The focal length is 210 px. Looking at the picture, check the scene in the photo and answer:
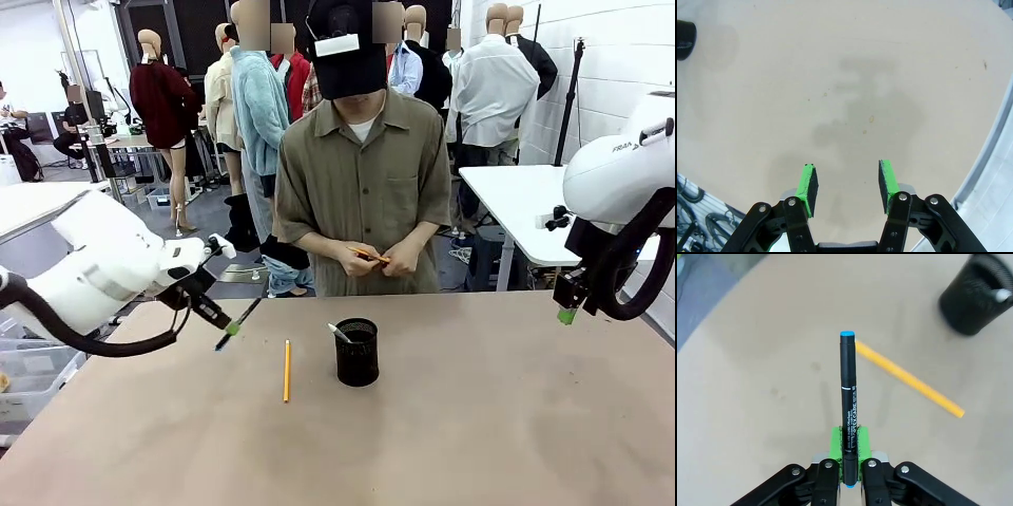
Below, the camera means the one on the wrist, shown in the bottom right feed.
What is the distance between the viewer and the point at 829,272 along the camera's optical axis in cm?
28.1

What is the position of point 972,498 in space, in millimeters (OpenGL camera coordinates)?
(181, -166, -227)

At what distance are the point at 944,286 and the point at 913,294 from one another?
0.059 meters

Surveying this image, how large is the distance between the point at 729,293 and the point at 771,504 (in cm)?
30.7

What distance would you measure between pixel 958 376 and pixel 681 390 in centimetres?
39.3

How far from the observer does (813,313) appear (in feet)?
0.882

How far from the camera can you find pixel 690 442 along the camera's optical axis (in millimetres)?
233

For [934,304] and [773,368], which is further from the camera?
[934,304]

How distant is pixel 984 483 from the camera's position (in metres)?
0.231

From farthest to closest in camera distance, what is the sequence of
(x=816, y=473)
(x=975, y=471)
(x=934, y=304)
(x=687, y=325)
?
1. (x=687, y=325)
2. (x=934, y=304)
3. (x=975, y=471)
4. (x=816, y=473)

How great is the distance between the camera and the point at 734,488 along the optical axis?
22.4 cm

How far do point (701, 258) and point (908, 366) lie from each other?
80.03 inches

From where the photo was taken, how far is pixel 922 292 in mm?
278

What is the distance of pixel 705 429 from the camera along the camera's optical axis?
238 mm

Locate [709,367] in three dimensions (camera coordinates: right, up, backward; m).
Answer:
(-0.186, 0.017, -0.253)

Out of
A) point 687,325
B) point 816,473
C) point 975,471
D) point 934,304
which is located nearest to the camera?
point 816,473

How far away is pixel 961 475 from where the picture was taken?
233 millimetres

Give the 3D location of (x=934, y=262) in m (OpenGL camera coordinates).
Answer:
(0.147, 0.192, -0.289)

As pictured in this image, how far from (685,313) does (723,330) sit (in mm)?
1502

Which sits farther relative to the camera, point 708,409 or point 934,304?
point 934,304

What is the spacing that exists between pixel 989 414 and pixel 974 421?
0.030 meters

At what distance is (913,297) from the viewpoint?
0.906 feet

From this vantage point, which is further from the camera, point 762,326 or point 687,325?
point 687,325
